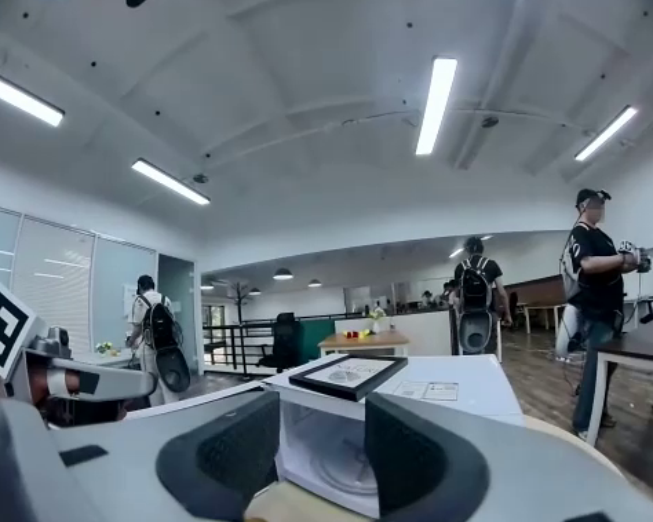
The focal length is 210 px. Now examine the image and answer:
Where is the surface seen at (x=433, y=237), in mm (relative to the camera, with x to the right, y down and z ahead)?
(1727, -411, 3218)

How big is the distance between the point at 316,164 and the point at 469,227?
2.87 metres

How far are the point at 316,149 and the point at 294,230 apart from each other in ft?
4.80

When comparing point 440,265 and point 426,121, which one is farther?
point 440,265

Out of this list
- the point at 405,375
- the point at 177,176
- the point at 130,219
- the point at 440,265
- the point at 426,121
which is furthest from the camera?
the point at 440,265

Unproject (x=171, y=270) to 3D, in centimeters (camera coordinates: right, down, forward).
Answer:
(-330.9, 11.8, 385.0)

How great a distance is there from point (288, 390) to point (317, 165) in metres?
4.03

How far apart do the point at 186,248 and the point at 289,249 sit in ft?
7.57

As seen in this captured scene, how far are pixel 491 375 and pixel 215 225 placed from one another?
16.236ft

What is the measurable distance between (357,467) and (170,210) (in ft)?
15.97

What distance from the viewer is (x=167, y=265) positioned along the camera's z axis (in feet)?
12.55

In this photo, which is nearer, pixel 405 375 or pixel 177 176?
pixel 405 375

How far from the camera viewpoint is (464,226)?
3137mm

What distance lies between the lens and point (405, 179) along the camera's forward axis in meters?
3.56

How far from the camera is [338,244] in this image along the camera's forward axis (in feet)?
11.66

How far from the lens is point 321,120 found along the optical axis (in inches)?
113.06

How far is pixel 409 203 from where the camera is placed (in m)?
3.45

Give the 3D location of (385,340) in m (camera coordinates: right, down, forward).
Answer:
(0.658, 0.874, 2.157)

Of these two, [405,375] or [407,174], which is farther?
[407,174]

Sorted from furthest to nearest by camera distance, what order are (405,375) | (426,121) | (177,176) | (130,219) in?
(177,176)
(130,219)
(426,121)
(405,375)

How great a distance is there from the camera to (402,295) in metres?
5.34

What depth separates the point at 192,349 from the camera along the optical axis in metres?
3.61

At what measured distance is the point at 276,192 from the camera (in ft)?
13.36
